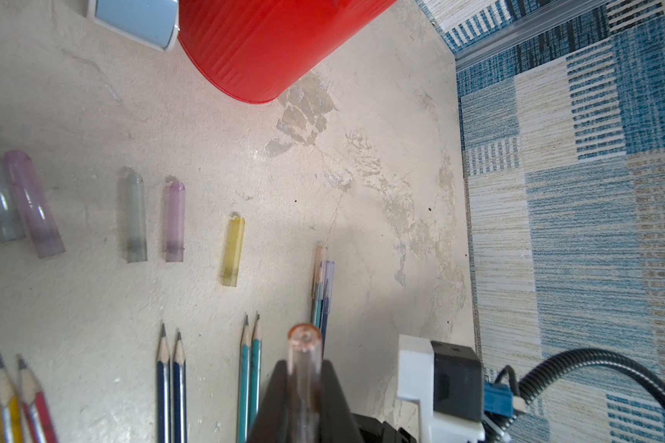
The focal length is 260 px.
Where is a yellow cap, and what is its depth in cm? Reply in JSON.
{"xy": [234, 251], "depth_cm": 18.9}
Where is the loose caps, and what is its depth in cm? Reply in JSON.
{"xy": [30, 202], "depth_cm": 12.5}
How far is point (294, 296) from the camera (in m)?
0.231
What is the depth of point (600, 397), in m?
0.472
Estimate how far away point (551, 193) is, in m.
0.529
